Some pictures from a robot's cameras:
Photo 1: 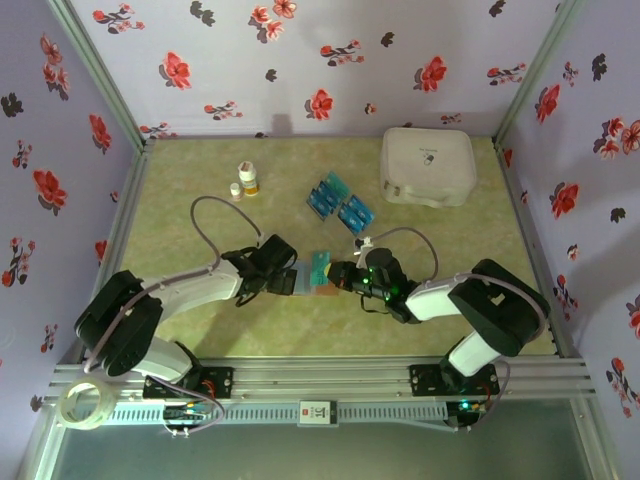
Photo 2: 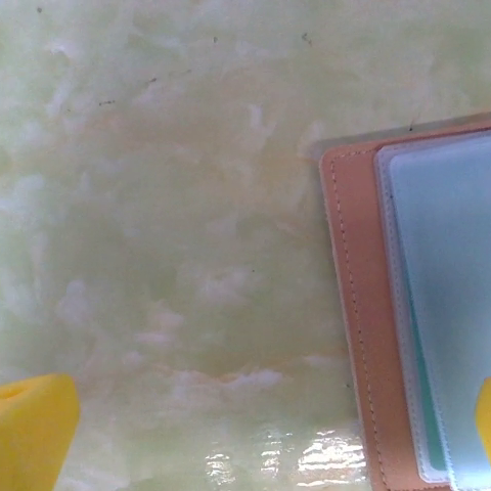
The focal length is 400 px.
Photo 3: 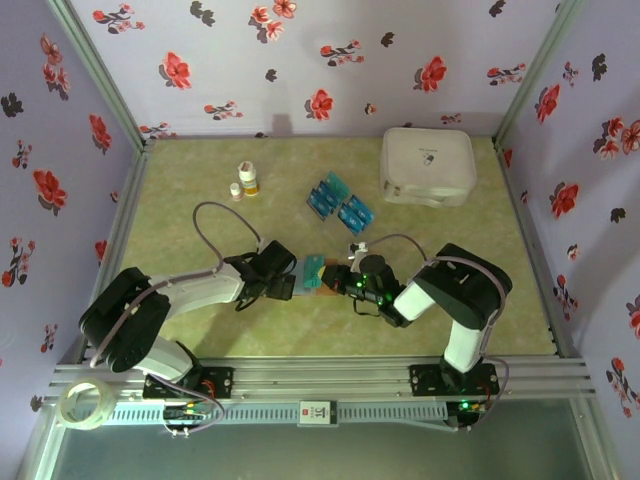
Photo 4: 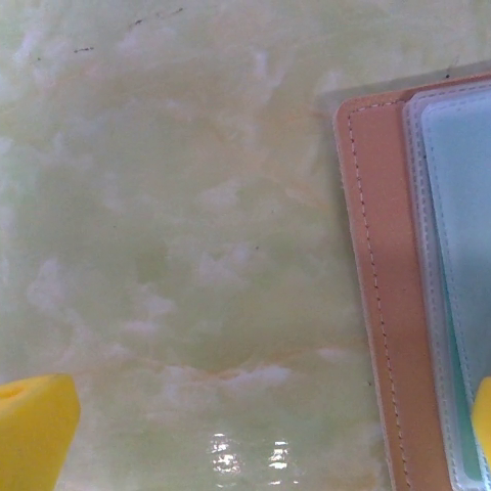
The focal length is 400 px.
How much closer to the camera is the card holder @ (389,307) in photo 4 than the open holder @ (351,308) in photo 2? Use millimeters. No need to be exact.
21 millimeters
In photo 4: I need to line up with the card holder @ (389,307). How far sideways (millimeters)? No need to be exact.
right: 29 millimeters
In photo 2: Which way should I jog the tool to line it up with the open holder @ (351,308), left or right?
right
